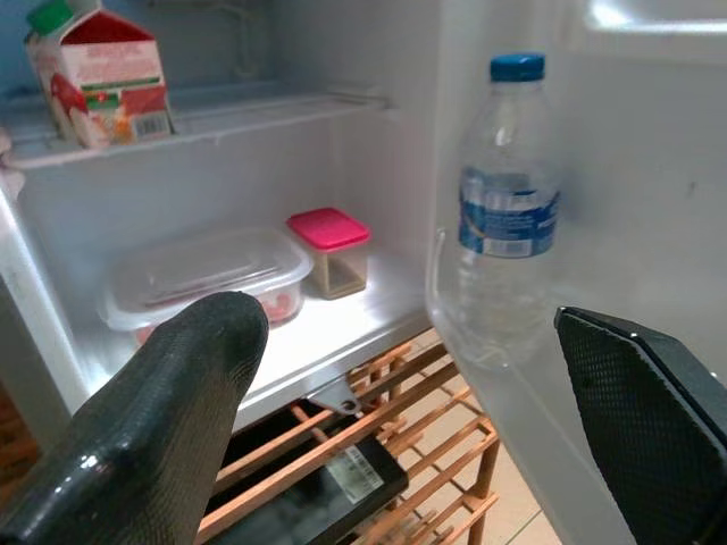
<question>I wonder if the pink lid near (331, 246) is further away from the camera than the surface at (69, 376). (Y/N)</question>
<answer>Y</answer>
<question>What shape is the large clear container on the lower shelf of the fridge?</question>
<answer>Rectangular with rounded corners</answer>
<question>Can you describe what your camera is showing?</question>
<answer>Your black gripper fingers are in front of an open white fridge holding a carton, two lidded containers and a water bottle in the door, with a wooden slatted rack below.</answer>
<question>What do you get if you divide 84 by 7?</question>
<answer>Dividing 84 by 7 gives 12.</answer>
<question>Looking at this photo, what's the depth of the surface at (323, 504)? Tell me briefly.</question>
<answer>About 50.7 centimeters.</answer>
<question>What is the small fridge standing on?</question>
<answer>The fridge is on a wooden slatted rack.</answer>
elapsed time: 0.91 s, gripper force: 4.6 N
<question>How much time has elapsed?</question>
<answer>0.91 s</answer>
